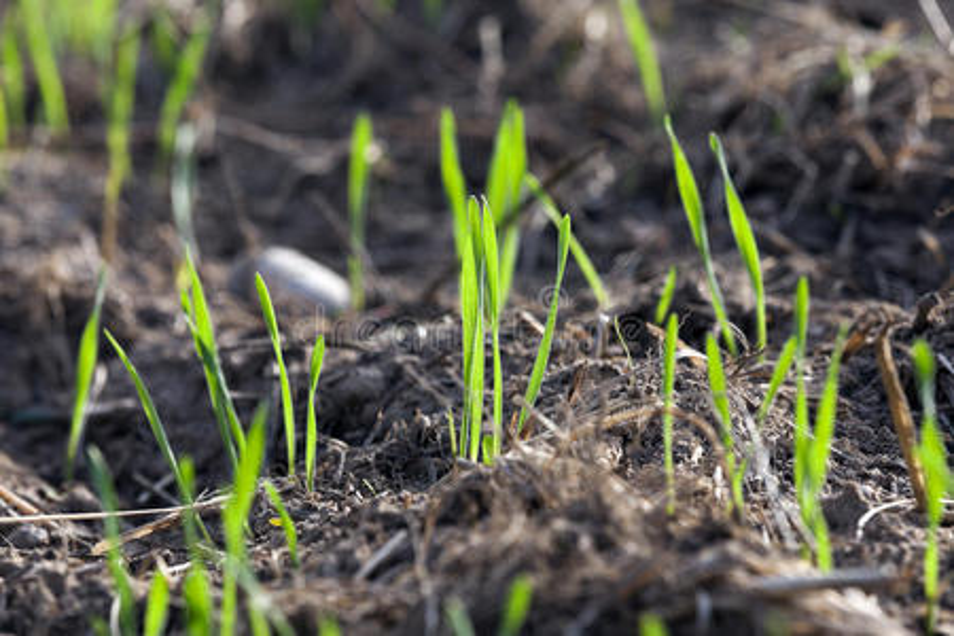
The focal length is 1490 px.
**Where along the depth axis is the green sprout at [700, 234], counting from the camera? [cm] Roughly is fine.**
46 centimetres

**Camera-to-green seedling at [819, 458] range? [cm] Roughly is fine.**
37 centimetres

**How far into the scene is the grass blade at [548, 329], counting from the camera? [cm] Roughly is fine.**
42 centimetres

